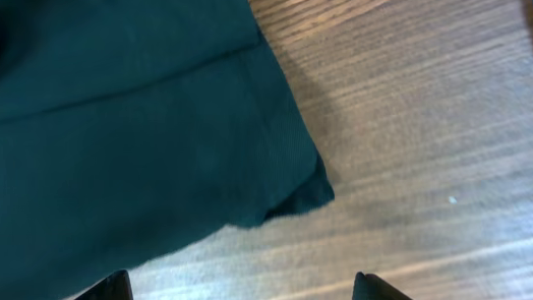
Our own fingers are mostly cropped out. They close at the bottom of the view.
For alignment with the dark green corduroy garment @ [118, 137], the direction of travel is left.
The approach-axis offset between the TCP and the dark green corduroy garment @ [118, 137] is 9.9 cm.
